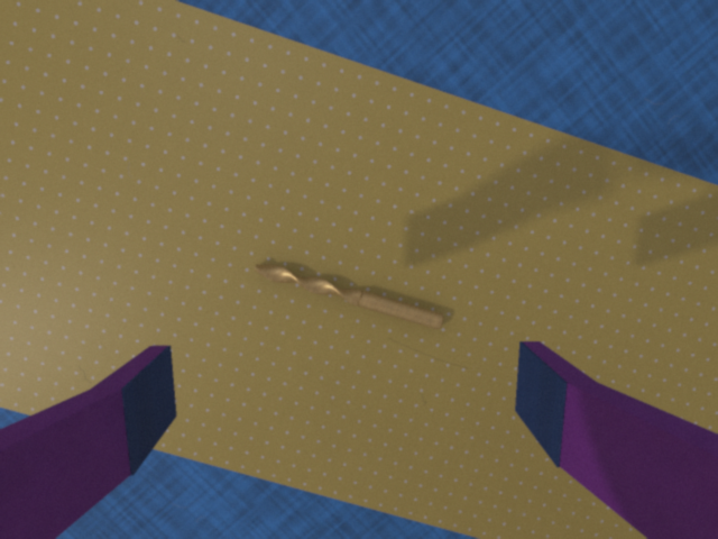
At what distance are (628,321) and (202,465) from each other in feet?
0.81

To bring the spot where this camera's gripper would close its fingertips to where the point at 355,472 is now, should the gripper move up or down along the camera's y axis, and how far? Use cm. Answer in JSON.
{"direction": "down", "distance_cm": 7.9}

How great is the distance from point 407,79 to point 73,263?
0.19m

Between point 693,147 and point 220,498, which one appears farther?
point 220,498

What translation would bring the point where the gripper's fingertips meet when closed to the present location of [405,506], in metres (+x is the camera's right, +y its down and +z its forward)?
(0.030, 0.100, 0.113)

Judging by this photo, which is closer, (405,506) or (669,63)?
(669,63)

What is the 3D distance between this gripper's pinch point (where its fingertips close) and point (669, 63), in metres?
0.22

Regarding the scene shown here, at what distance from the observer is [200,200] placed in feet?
0.74

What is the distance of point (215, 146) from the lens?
0.22 metres

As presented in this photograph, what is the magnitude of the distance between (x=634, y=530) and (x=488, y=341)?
14.6 centimetres

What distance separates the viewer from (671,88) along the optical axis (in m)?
0.22

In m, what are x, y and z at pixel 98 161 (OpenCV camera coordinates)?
(-0.129, -0.054, 0.221)

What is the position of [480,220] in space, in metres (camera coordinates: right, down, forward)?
(0.062, -0.025, 0.229)

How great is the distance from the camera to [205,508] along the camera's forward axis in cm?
25.3

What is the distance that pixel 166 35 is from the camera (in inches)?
8.37

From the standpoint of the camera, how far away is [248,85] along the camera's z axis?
217 mm

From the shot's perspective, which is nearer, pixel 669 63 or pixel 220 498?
pixel 669 63

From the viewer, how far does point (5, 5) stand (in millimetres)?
209

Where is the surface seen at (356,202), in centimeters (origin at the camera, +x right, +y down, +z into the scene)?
(-0.1, -3.4, 22.7)

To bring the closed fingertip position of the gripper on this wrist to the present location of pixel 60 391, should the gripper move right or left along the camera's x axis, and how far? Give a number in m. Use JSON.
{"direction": "left", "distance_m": 0.157}

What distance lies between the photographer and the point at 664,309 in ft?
0.78

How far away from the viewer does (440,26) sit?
215 mm

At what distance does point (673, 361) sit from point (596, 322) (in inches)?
1.94

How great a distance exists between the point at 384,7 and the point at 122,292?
0.632 feet

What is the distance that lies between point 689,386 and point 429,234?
168 millimetres
